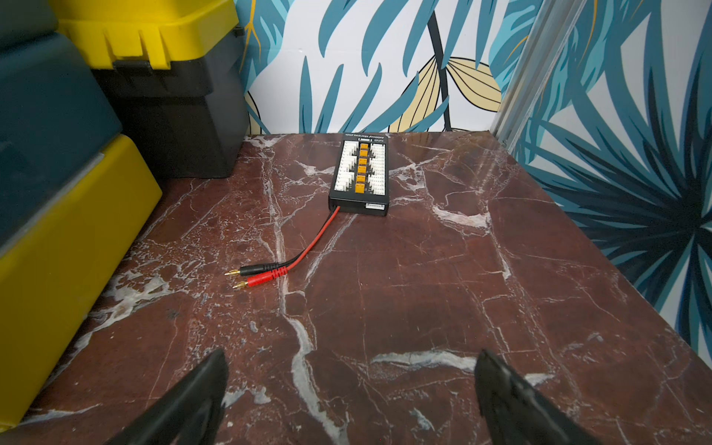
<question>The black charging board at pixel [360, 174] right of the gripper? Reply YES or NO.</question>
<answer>YES</answer>
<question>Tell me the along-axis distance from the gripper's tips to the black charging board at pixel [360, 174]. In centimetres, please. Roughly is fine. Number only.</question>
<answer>23</answer>
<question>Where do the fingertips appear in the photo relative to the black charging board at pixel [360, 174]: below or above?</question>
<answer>below</answer>
